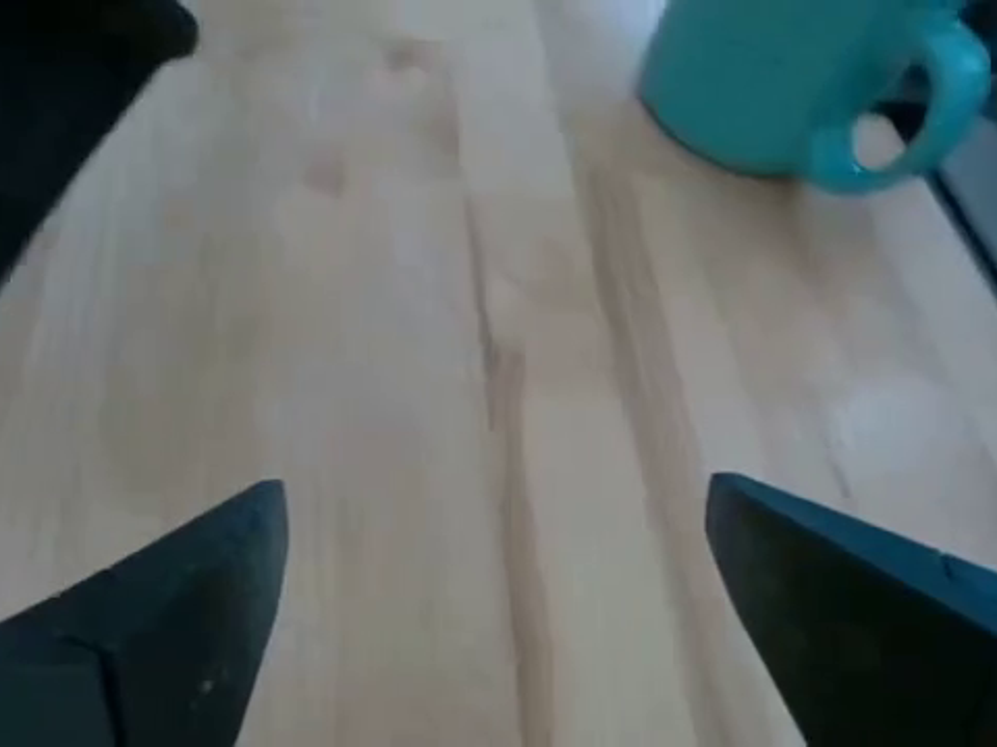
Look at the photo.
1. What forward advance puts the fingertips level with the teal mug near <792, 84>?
18.3 centimeters
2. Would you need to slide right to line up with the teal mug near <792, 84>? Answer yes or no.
Yes
